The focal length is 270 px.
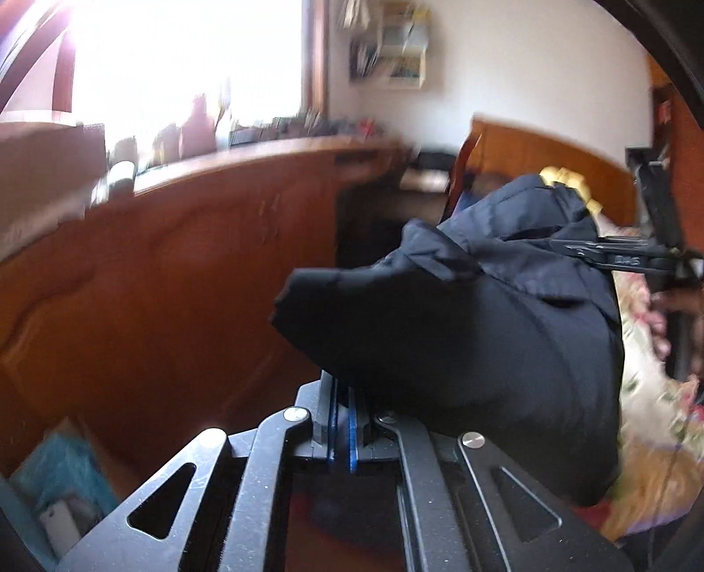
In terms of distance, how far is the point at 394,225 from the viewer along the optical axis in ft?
3.73

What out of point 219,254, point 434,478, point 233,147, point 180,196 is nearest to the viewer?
point 434,478

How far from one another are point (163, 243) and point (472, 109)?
1.97 m

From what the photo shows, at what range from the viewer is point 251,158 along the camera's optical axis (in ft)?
1.84

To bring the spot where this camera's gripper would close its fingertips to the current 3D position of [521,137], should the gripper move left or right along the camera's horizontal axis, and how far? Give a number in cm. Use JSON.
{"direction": "right", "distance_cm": 117.1}

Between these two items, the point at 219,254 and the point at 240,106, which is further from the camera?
the point at 240,106

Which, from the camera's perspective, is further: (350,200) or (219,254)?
(350,200)

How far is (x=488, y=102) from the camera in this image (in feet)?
4.32

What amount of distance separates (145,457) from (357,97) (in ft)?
7.29

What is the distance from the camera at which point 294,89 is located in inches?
45.83

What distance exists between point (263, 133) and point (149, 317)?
0.91 metres

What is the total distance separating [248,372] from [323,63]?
161.3 centimetres

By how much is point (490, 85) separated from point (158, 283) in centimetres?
211.0

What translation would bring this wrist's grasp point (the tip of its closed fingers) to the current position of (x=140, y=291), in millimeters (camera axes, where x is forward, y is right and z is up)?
(255, -366, 43)

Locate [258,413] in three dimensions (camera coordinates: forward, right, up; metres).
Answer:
(0.756, -0.268, -0.361)

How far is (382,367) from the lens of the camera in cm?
9.2

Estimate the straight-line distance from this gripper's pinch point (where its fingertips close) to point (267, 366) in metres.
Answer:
0.77

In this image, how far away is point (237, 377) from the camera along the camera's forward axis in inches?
27.74

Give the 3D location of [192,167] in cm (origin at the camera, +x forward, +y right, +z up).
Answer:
(47.8, -33.3, 28.1)

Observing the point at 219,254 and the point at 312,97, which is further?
the point at 312,97

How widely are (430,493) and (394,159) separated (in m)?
1.67

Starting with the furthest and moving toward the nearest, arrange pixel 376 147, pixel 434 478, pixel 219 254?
pixel 376 147
pixel 219 254
pixel 434 478

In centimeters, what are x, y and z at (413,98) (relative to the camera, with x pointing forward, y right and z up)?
(152.8, 48.9, 142.0)

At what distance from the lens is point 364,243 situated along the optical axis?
4.125 feet

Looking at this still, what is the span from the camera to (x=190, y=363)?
53.7 cm

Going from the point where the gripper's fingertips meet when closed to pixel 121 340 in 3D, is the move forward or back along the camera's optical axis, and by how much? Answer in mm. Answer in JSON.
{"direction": "forward", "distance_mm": 228}

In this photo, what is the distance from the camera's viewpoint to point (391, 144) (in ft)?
4.72
